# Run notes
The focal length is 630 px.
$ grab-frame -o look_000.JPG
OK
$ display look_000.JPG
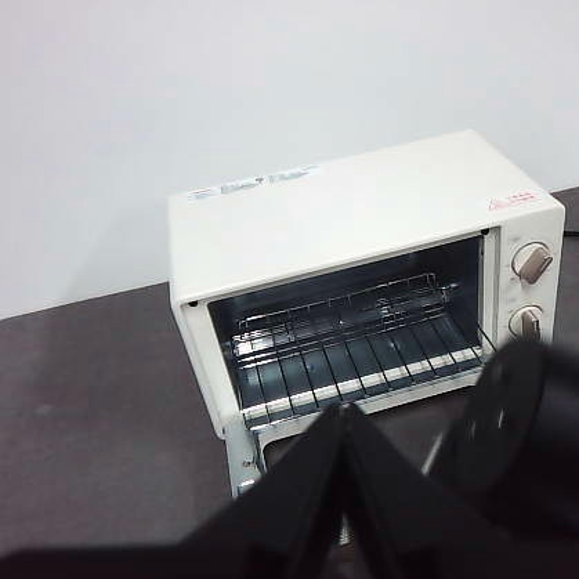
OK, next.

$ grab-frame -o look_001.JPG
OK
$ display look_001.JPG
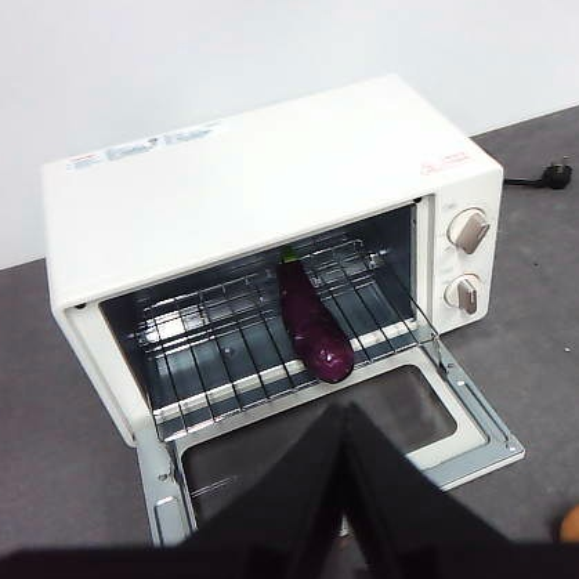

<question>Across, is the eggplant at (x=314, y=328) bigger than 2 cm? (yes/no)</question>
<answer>yes</answer>
